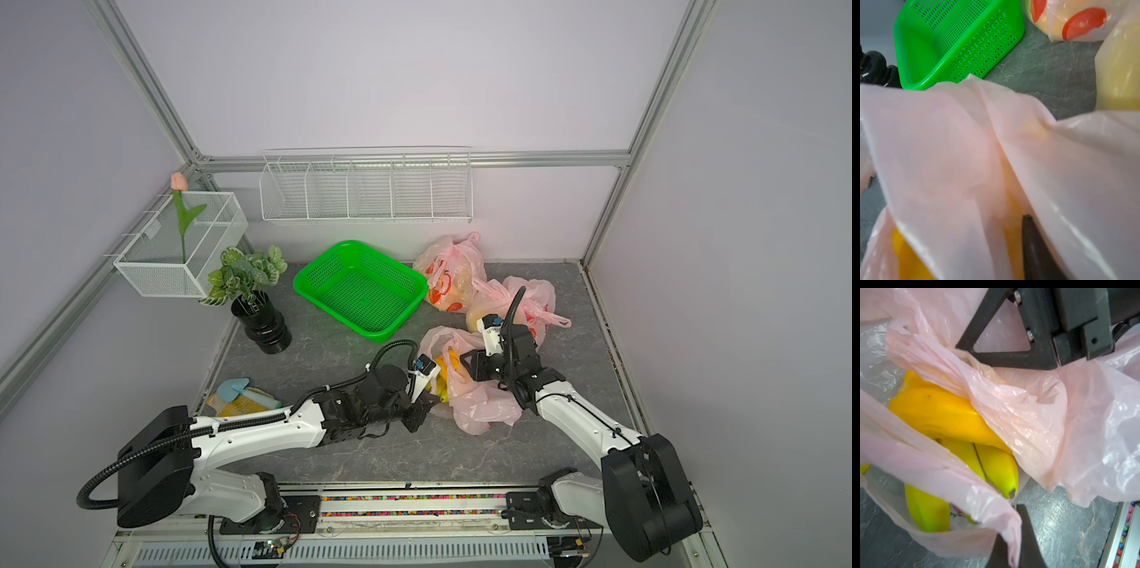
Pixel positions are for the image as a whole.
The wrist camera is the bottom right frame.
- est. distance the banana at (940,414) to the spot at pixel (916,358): 33 millimeters
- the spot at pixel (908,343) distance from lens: 91 millimeters
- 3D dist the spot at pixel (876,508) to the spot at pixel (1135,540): 342 millimeters
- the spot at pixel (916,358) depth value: 90 millimeters
